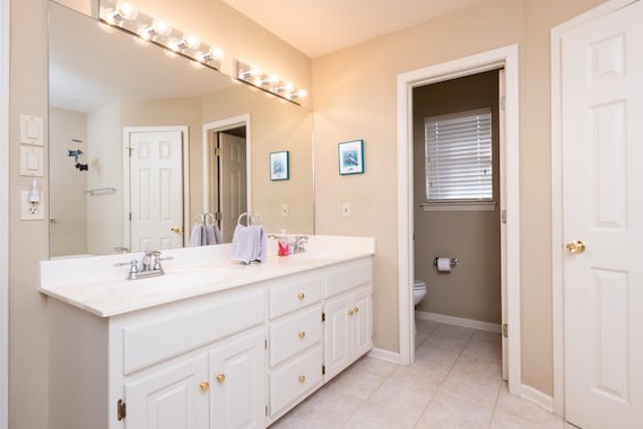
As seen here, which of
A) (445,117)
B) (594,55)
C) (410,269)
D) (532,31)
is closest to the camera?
(594,55)

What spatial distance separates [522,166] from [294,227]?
1.62m

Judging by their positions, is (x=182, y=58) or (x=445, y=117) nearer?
(x=182, y=58)

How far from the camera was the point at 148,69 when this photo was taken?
1725 millimetres

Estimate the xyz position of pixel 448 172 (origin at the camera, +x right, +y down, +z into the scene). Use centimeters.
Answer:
(123, -41, 306)

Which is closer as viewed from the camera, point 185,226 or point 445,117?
point 185,226

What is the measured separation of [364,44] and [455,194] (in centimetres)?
157

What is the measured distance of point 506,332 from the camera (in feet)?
6.40

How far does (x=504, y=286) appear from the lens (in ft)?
6.42

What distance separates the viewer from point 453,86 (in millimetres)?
3014

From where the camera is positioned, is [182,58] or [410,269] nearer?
[182,58]

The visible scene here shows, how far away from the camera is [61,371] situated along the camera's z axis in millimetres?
1276

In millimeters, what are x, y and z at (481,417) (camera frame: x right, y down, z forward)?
(850, 1070, 1685)

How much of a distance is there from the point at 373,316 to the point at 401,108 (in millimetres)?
1530

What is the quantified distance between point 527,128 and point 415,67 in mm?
861

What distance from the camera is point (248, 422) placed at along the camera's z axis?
4.73 ft

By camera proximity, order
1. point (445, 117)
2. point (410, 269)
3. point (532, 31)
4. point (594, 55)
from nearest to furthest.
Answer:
point (594, 55) → point (532, 31) → point (410, 269) → point (445, 117)

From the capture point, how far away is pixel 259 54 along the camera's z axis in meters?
2.27

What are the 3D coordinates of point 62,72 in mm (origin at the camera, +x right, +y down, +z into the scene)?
(-1084, -597, 1410)

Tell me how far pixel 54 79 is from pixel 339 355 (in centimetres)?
199

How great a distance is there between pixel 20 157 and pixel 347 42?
2.11 meters

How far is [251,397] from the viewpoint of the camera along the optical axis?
4.79 feet

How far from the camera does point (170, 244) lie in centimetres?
181
